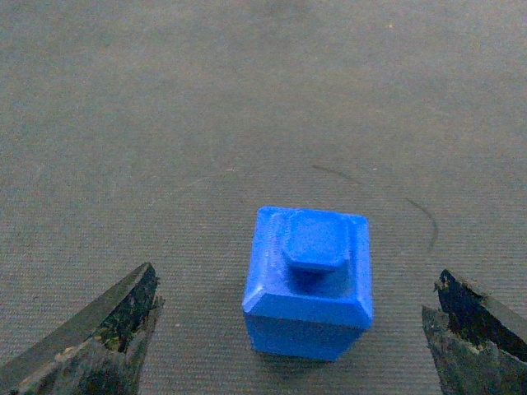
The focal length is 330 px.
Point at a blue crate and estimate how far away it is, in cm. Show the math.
Pixel: (308, 304)
Opposite edges: (248, 275), (371, 291)
Apparent size = √((371 - 248)² + (291 - 275)²) = 124 px
Real size ≈ 4.1 cm
Depth = focal length · real size / apparent size = 330 · 4.1 / 124 = 10.9 cm
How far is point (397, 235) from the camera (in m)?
0.218
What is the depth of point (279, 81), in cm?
32.8
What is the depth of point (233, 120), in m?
0.285
